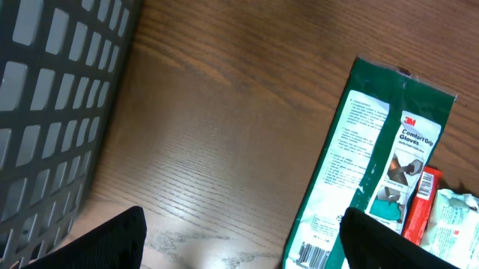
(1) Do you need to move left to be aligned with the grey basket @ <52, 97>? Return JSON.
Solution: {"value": true}
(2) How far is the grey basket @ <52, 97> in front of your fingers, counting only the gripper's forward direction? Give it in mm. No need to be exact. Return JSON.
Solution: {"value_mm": 82}
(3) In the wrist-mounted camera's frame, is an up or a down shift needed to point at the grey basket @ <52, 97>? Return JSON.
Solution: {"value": "up"}
